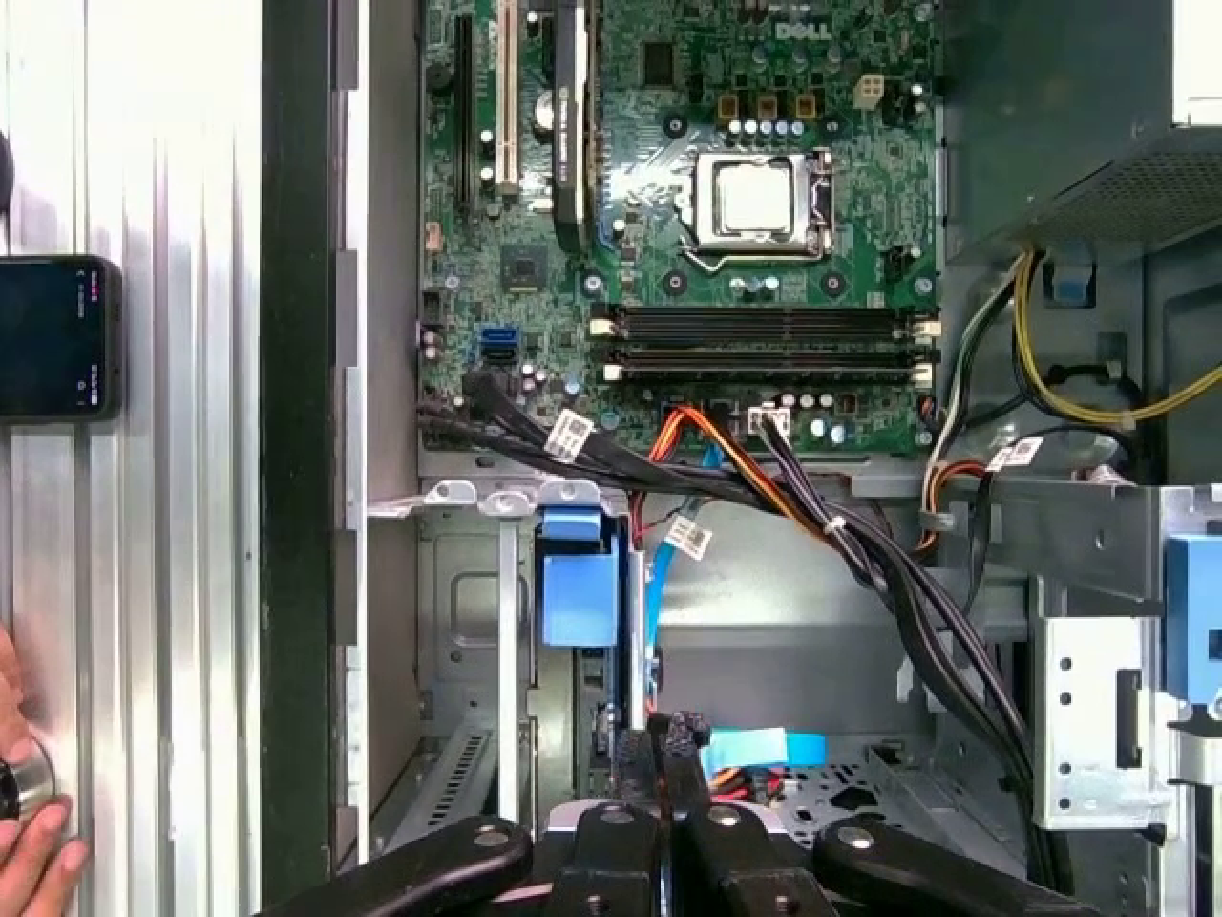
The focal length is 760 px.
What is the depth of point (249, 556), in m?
0.373
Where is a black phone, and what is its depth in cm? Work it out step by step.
Pixel: (46, 335)
Edges: (62, 255), (62, 421)
Size in the image = 421 − 255 = 166 px
Actual size ≈ 8.0 cm
Distance = focal length × actual size ÷ size in the image = 760 × 8.0 ÷ 166 = 36.6 cm
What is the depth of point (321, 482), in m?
0.198
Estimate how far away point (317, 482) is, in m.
0.198
